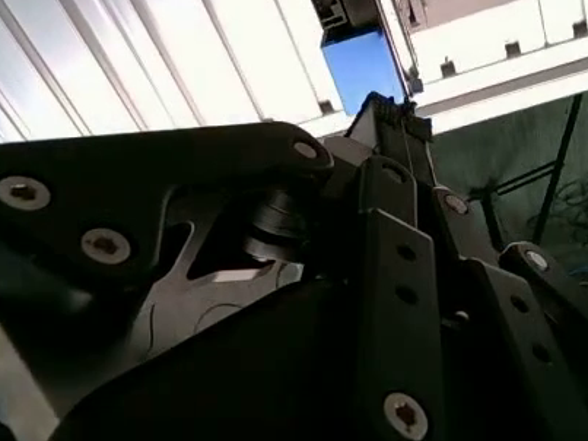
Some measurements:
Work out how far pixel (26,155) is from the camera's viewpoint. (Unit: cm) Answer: 8.2 centimetres
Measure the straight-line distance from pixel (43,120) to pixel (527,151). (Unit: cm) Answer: 112.9 centimetres
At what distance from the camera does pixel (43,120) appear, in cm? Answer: 39.5 centimetres
